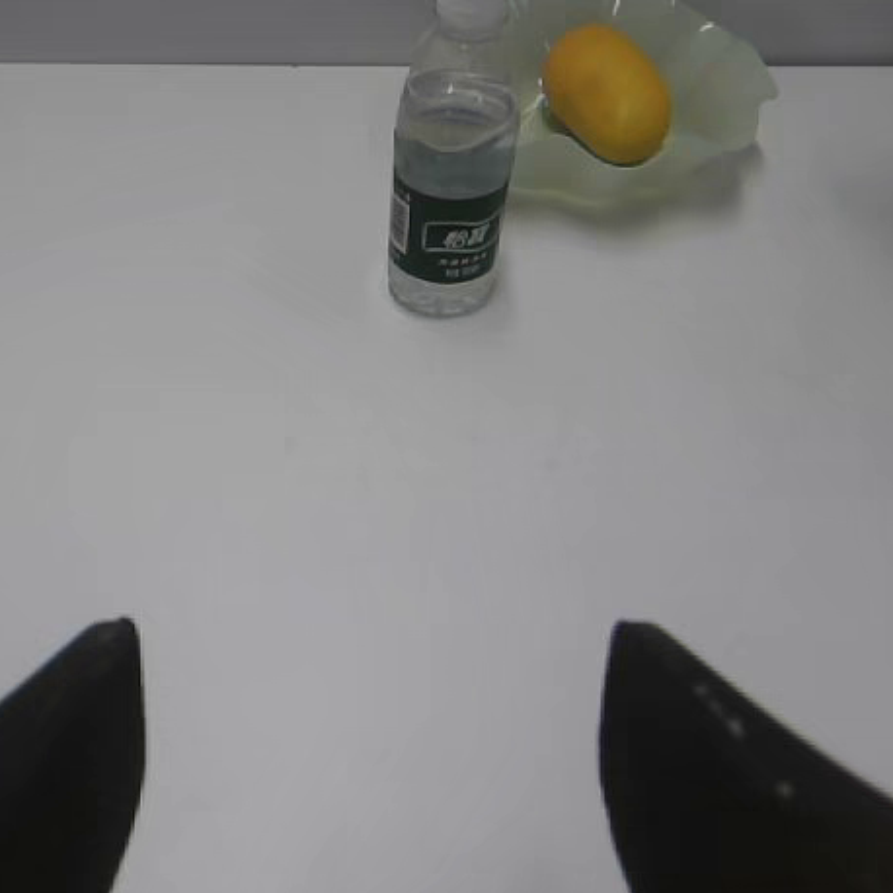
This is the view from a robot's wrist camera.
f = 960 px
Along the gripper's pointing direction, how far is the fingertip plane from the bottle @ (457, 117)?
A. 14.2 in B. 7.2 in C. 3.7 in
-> A
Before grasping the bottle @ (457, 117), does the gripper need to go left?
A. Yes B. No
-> B
